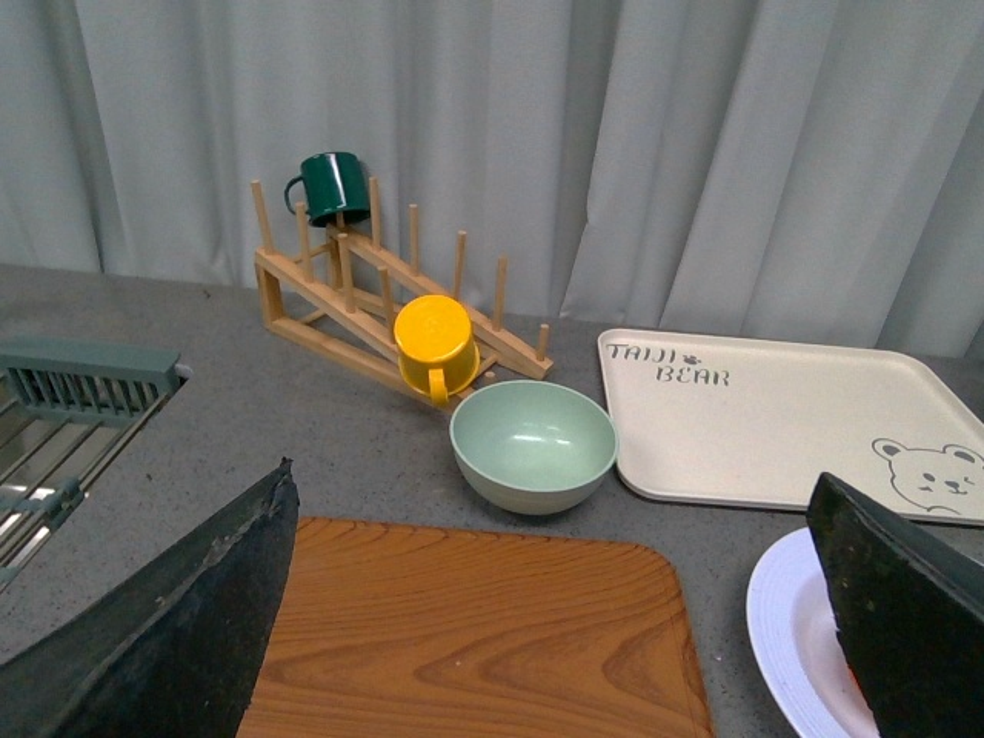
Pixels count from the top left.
The gap between the jaw tips and the plate seen at (x=818, y=695) is about 37.1 centimeters.
In the gripper frame, the vertical correction needed to align with the wooden board seen at (x=415, y=631) is 26.6 centimeters down.
From the lens, the wooden board seen at (x=415, y=631) is about 39.1 centimeters away.
The off-center distance of the wooden board seen at (x=415, y=631) from the gripper centerline is 5.7 centimeters to the left.
